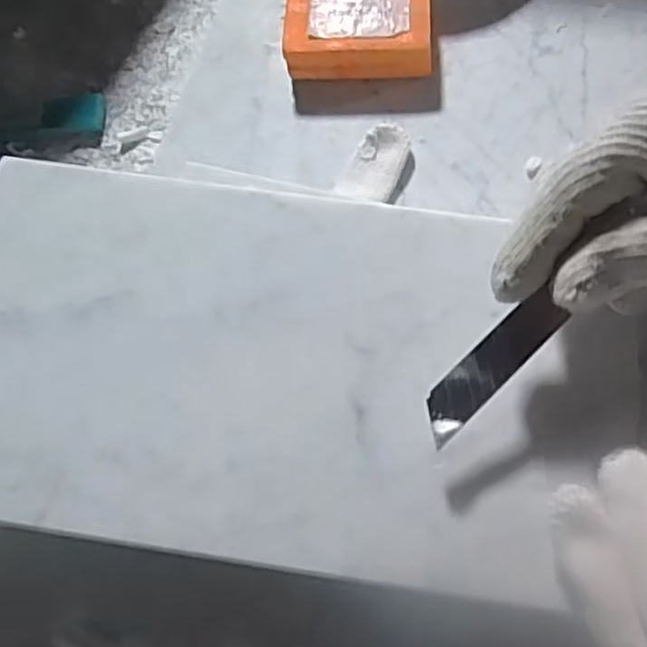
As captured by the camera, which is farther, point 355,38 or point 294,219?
point 355,38

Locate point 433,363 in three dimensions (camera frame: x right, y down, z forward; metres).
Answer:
(0.047, 0.015, 0.299)

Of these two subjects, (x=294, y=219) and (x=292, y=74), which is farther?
(x=292, y=74)

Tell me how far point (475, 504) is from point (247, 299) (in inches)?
4.94

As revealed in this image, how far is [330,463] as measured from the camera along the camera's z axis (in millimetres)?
295

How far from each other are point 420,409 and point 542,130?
21.5cm

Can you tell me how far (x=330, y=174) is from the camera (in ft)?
1.397

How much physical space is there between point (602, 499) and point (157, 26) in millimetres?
423

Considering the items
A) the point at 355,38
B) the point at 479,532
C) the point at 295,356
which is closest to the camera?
the point at 479,532

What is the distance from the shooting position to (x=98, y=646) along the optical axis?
358mm

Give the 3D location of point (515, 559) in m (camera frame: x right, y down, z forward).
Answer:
(0.071, 0.083, 0.272)

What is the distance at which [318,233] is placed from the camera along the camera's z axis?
1.067 feet

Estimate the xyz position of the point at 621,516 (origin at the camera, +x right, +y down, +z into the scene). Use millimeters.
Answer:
(105, 66, 254)

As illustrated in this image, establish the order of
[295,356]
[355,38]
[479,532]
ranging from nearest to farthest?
[479,532]
[295,356]
[355,38]

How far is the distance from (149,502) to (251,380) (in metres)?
0.055

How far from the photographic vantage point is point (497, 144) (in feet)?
1.371

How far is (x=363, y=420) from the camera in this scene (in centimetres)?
29.9

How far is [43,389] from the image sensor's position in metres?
0.325

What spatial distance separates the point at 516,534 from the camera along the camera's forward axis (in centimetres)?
27.4

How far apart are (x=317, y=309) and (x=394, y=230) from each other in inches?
1.90

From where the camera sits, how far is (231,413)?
0.308 meters

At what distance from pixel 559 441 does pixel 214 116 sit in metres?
0.293

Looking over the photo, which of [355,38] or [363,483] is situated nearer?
[363,483]
